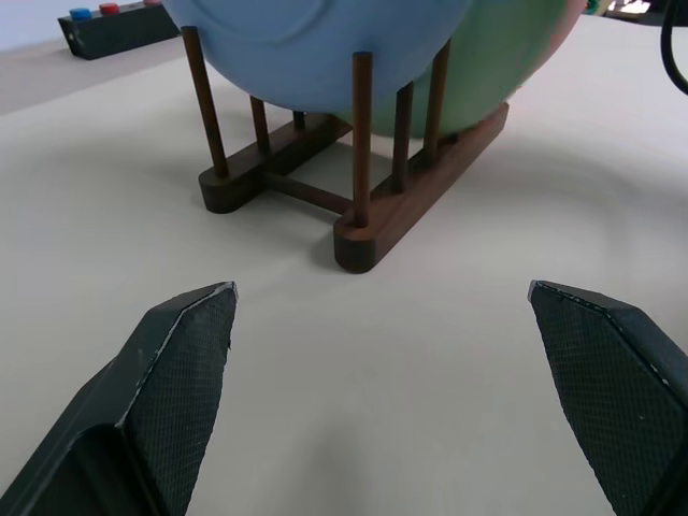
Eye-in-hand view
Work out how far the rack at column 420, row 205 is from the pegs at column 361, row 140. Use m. 0.074 m
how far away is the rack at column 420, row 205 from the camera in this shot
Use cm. 25.0 cm
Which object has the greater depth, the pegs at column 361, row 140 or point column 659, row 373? the pegs at column 361, row 140
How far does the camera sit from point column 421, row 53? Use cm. 17.5 cm
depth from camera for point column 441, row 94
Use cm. 22.7 cm
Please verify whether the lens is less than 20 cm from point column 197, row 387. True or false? true
